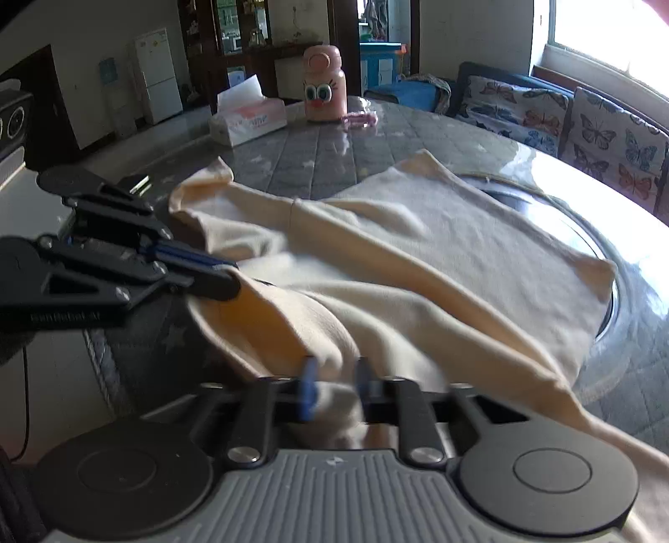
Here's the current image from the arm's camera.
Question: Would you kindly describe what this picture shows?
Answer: Black robotic grippers are positioned at a table on which a beige cloth is spread, with household furniture and a bright window in the background.

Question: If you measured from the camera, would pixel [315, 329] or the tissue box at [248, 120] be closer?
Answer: pixel [315, 329]

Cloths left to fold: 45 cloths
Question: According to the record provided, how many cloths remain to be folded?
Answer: 45 cloths

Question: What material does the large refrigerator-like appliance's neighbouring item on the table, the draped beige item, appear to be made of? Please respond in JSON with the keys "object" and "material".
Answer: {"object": "draped beige item", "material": "fabric"}

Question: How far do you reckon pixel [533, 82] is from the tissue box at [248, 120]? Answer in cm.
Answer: approximately 173.4 cm

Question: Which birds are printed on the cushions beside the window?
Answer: None; the cushions show butterflies.

